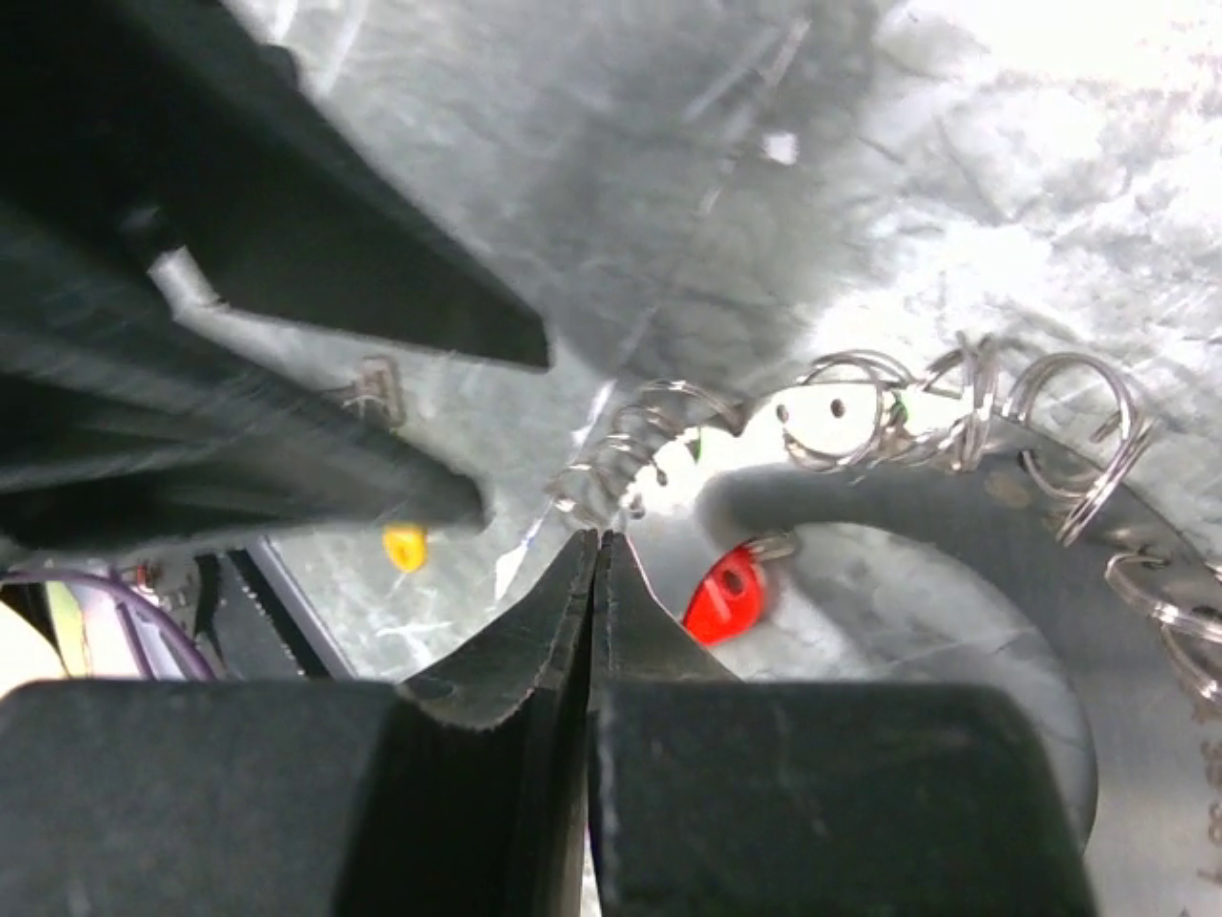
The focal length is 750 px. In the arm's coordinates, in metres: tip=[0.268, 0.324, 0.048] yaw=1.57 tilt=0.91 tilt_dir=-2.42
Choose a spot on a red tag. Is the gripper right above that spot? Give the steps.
Red tag: pixel (728, 602)
Where the gripper would land: (683, 513)
Gap right in the picture ≈ 0.013 m
Gap up in the picture ≈ -0.018 m
Picture right, in the arm's axes = (cos(yaw), sin(yaw)) = (cos(1.57), sin(1.57)) = (0.001, 1.000)
Picture up, in the arm's axes = (-sin(yaw), cos(yaw)) = (-1.000, 0.001)
Move = gap right × picture right + gap up × picture up = 0.013 × (0.001, 1.000) + (-0.018) × (-1.000, 0.001) = (0.018, 0.013) m
Goal = tip + move = (0.268, 0.324) + (0.018, 0.013) = (0.286, 0.337) m
Distance to move = √(0.018² + 0.013²) = 0.022 m
Lined up (within 0.02 m)? 0.022 ≥ 0.02, so no
